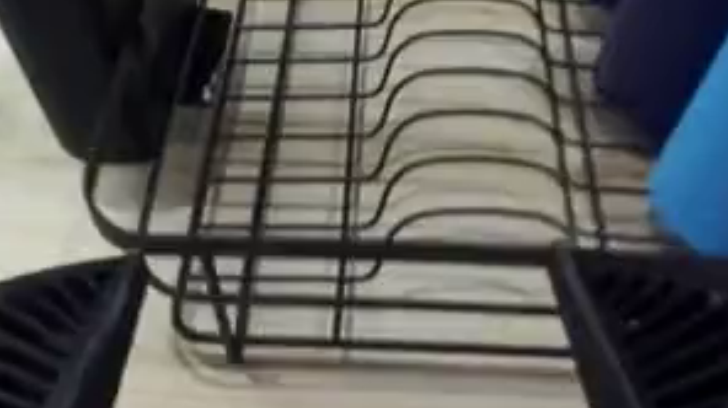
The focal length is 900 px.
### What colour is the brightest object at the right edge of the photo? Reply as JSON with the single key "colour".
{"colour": "blue"}

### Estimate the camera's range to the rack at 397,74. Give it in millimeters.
473 millimetres.

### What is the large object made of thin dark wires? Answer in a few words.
A wire dish rack

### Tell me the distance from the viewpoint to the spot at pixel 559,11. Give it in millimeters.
509 millimetres.

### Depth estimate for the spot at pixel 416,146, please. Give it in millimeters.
439 millimetres.

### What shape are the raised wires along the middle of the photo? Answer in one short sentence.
They are curved into rounded arches.

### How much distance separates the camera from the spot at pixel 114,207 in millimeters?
411 millimetres.

